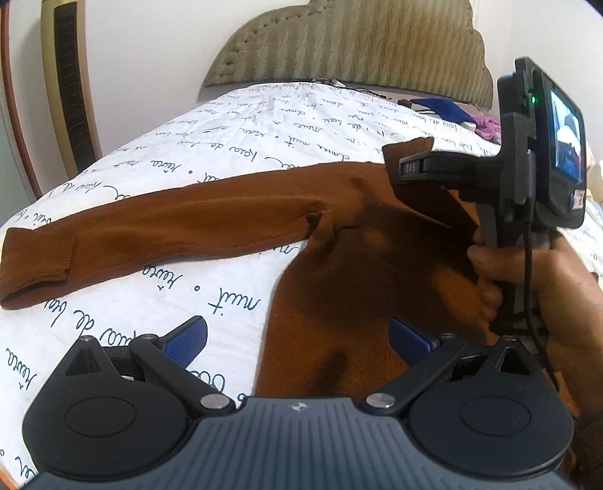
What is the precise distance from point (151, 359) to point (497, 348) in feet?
0.383

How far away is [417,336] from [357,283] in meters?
0.117

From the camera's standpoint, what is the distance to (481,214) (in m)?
0.168

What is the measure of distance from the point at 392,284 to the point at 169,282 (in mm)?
181

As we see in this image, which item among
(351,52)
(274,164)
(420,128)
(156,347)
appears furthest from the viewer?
(351,52)

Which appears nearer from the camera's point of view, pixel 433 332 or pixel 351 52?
pixel 433 332

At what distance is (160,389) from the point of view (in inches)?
2.34

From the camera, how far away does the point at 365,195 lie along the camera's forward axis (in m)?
0.319

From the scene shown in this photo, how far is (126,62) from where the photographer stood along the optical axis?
2.136 feet

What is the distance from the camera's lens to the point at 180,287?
203 millimetres

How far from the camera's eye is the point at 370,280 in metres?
0.222

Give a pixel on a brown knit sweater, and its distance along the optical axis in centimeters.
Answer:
(358,264), 23.4 centimeters

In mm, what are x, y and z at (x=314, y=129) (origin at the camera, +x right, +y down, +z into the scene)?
(27, -199, 432)

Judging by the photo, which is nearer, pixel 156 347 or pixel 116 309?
pixel 156 347

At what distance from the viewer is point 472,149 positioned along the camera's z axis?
1.733ft

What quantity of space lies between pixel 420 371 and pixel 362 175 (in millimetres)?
313

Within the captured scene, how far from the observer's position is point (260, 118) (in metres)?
0.436

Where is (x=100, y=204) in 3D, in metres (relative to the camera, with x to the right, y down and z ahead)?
(-0.204, -0.047, 0.237)
